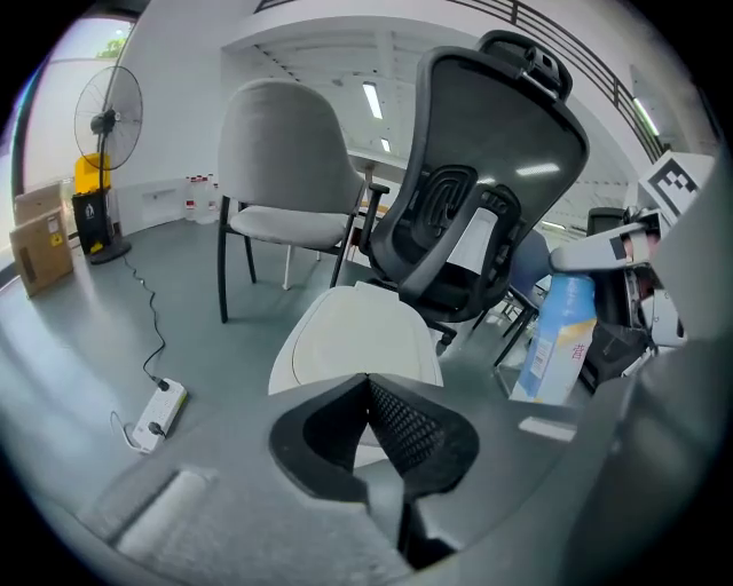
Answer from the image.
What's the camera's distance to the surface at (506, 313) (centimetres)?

Depth: 166.0cm.

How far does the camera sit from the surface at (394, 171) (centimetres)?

Depth: 66.5cm.

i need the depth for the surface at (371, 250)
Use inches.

Roughly 19.5in from the viewpoint.

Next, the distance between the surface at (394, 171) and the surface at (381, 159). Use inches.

Approximately 4.5in.

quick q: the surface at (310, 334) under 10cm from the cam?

No

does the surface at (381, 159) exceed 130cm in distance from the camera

No

